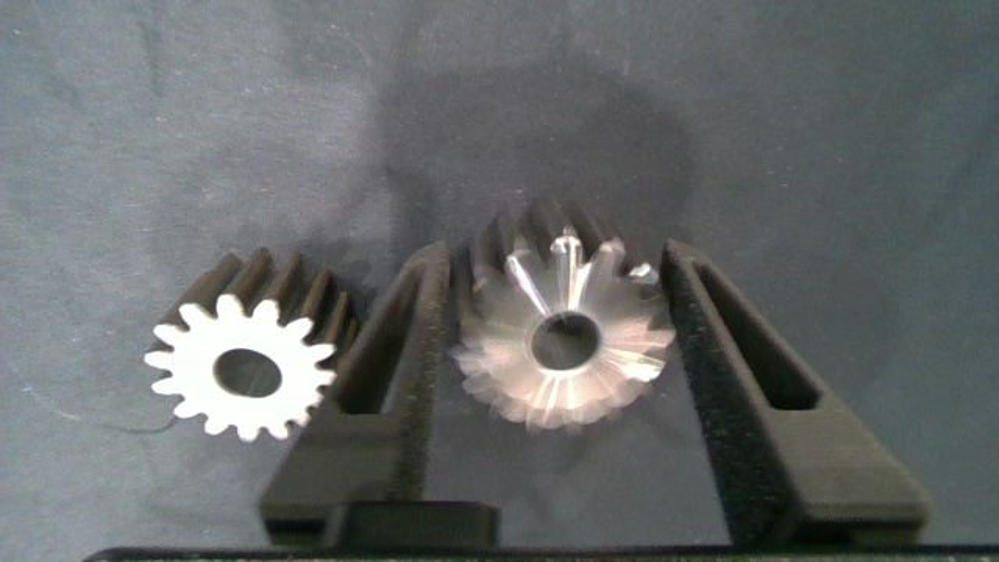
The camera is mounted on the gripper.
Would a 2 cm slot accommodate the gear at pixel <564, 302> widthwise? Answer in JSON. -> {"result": false}
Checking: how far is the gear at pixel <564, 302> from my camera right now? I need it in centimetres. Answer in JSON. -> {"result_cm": 10.6}
